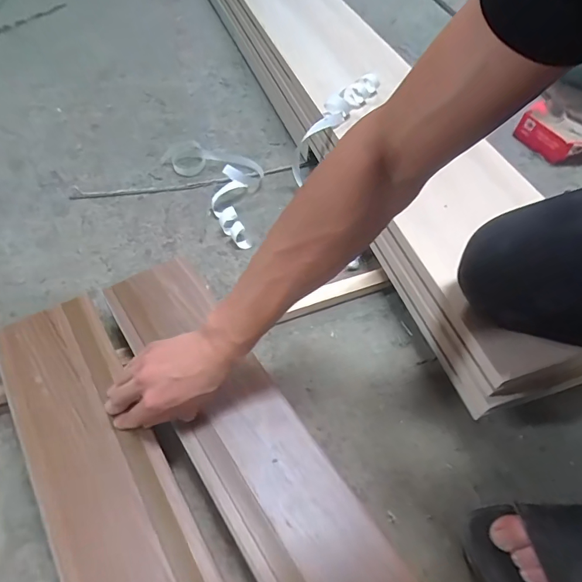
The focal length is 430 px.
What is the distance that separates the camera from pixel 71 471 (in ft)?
1.425

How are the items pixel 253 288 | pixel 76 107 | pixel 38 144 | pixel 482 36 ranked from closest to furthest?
pixel 482 36, pixel 253 288, pixel 38 144, pixel 76 107

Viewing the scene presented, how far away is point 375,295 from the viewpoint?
657 millimetres

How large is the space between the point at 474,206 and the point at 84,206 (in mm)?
644

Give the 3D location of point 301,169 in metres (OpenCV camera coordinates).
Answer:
(0.022, -0.242, 0.848)

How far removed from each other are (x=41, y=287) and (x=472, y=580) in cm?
67.1

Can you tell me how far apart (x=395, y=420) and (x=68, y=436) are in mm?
380

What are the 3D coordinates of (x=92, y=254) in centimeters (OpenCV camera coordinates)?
(-31.9, -5.8, 68.5)

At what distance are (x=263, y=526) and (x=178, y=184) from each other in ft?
1.995

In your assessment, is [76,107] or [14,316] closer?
[14,316]

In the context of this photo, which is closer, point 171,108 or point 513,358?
point 513,358

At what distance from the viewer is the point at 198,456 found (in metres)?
0.450

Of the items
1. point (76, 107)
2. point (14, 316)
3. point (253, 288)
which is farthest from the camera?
point (76, 107)

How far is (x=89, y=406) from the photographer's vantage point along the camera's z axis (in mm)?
469

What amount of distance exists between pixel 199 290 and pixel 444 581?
17.42 inches

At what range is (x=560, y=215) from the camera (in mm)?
408

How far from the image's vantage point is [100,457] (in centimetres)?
44.3

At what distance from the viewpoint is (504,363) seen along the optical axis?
1.540 ft

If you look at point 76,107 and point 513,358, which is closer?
point 513,358

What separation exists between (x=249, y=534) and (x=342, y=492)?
0.333ft

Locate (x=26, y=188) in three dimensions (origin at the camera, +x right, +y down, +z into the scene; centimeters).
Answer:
(-47.7, -18.4, 76.7)

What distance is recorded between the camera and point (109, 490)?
0.429 meters

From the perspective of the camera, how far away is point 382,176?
336 mm
